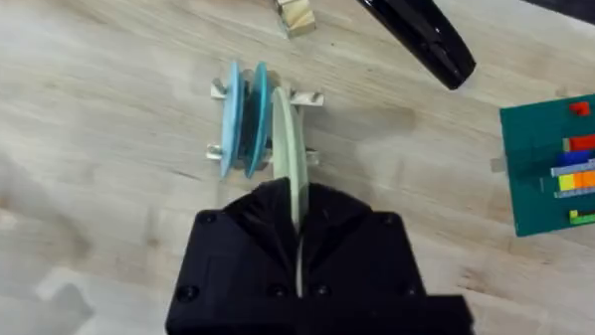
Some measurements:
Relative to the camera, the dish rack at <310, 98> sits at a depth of 415 mm.
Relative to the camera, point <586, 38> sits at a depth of 457 mm.
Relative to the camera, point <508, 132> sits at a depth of 450 mm.
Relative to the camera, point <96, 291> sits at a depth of 410 mm.
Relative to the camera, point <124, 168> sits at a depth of 410 mm.
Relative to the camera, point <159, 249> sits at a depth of 416 mm.
